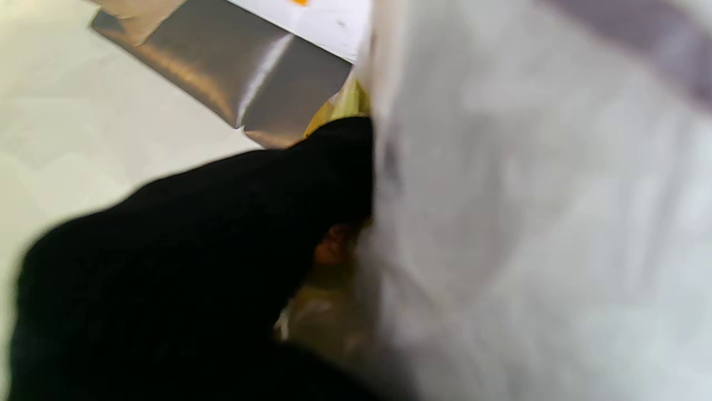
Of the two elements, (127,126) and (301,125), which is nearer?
(301,125)

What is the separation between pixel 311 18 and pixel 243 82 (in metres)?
0.180

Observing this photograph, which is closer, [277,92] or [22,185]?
[277,92]

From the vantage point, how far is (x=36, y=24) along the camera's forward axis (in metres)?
0.590

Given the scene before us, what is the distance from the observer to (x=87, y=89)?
0.555 meters

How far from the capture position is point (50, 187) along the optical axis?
0.549m

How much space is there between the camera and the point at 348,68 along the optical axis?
474 mm

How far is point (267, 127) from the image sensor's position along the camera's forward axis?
487 mm

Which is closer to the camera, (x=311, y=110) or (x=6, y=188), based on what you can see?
(x=311, y=110)

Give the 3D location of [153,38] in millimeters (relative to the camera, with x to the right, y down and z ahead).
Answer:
(-360, -301, 542)

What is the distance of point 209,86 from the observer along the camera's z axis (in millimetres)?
513

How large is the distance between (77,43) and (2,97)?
0.197 m

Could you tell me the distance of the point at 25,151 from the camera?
566 millimetres

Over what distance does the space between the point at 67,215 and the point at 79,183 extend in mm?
61

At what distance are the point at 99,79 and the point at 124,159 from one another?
166mm

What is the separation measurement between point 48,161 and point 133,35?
28.1 cm

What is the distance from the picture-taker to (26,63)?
1.923ft

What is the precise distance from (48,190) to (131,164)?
0.595 feet

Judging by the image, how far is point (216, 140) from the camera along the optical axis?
50.3cm

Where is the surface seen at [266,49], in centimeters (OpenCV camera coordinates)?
(-14.2, -25.8, 50.1)

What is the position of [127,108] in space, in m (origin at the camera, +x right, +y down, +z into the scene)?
(-0.402, -0.172, 0.537)
